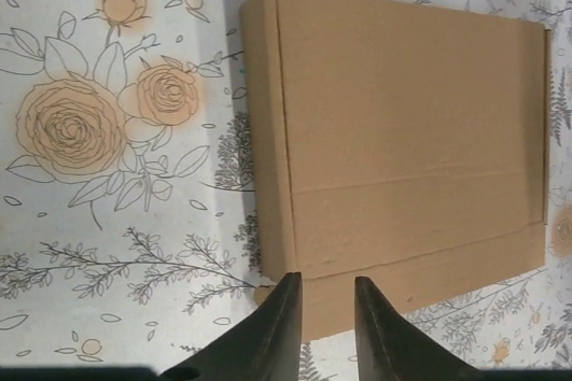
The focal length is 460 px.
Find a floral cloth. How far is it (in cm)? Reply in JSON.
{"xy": [70, 251], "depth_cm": 19.1}
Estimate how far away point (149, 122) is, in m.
0.201
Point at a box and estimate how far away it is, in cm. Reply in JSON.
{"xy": [400, 87], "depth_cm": 23.6}
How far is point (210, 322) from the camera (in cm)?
22.8
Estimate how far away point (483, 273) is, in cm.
28.5
